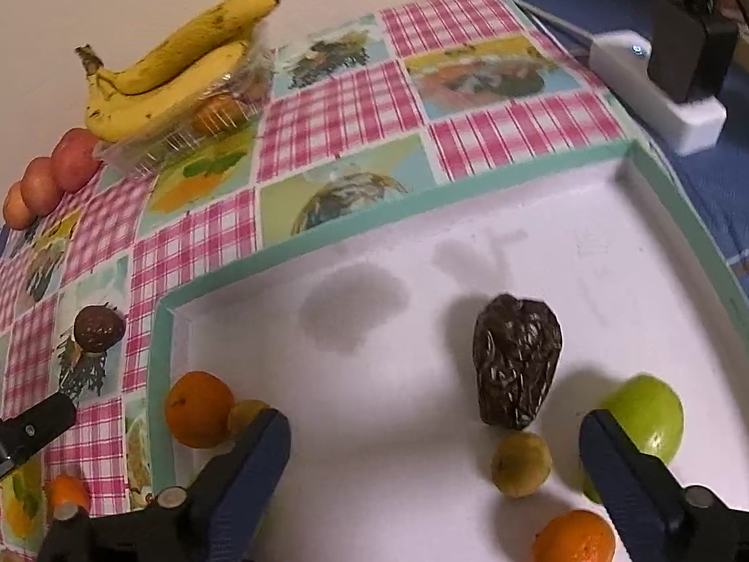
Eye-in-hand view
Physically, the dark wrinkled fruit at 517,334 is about 2.0 in in length.
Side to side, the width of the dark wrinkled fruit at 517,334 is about 1.3 in.
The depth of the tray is 6.0 in.
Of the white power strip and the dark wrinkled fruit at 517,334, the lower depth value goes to the dark wrinkled fruit.
